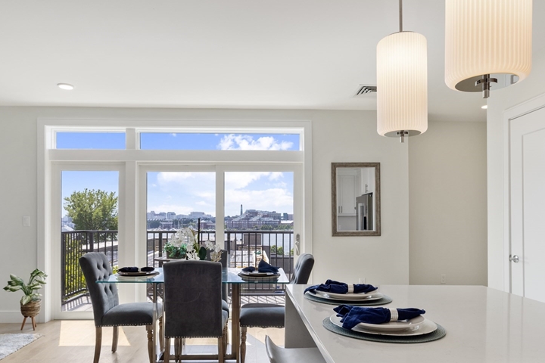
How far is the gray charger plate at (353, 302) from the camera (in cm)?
164.4
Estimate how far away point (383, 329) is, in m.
1.159
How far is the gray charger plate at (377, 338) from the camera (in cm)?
113.1
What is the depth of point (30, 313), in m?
4.543
